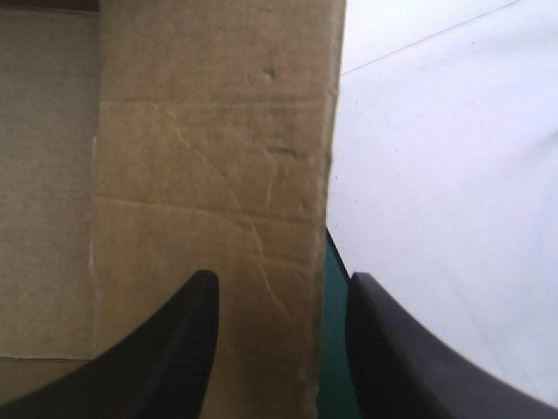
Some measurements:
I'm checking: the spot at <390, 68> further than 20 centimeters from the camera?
Yes.
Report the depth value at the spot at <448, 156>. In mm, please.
About 257 millimeters.
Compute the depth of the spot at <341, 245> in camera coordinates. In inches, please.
Somewhere near 10.0 inches.
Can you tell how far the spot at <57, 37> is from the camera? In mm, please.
226 millimeters from the camera.
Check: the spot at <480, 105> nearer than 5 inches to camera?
No.
